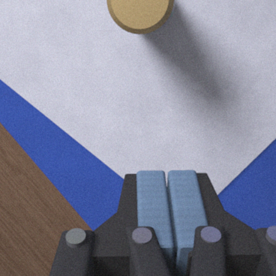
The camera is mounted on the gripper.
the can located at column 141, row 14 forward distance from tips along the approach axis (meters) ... 0.209
